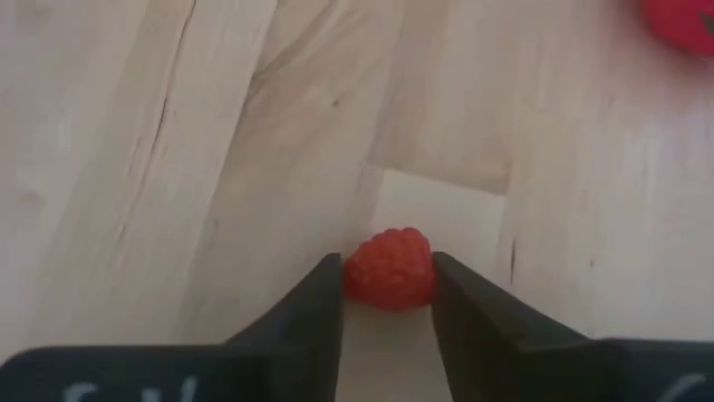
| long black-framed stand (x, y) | Long black-framed stand not found |
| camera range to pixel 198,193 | 114 mm |
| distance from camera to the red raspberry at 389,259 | 95 mm |
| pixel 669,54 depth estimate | 123 mm |
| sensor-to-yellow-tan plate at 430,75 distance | Can't see any yellow-tan plate |
